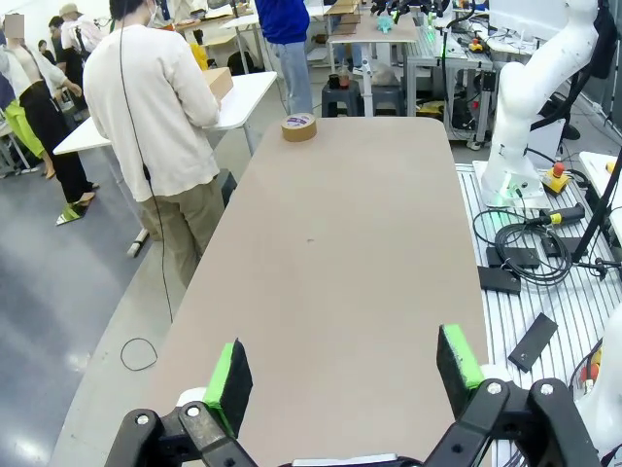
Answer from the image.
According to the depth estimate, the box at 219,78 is 1.38 m from the camera.
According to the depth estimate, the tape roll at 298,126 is 1.05 m from the camera.
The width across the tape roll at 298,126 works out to 0.11 m.
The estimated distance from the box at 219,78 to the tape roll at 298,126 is 0.59 m.
